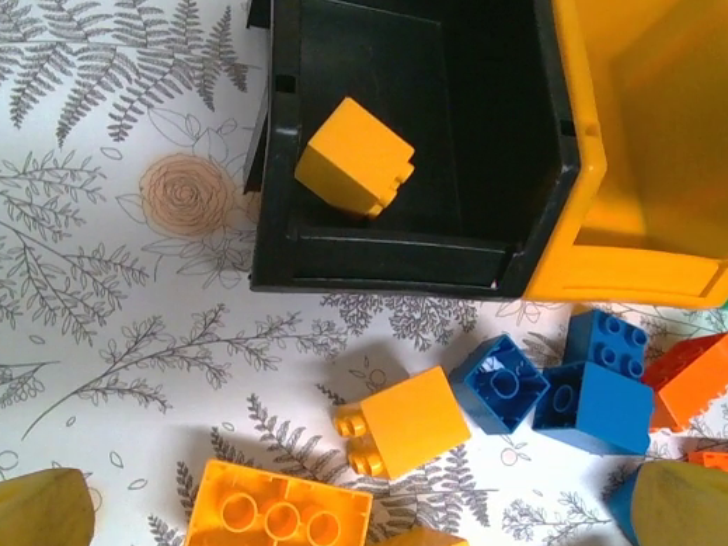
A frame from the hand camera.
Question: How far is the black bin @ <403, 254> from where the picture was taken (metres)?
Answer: It's 0.219 metres away.

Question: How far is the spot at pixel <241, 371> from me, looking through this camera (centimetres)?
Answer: It's about 22.5 centimetres away.

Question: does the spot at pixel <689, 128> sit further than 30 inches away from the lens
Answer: Nope

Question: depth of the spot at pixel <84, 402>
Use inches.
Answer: Maybe 8.0 inches.

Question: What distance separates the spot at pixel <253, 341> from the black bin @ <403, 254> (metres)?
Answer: Somewhere around 0.073 metres.

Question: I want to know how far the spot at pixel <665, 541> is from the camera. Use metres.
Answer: Approximately 0.085 metres.

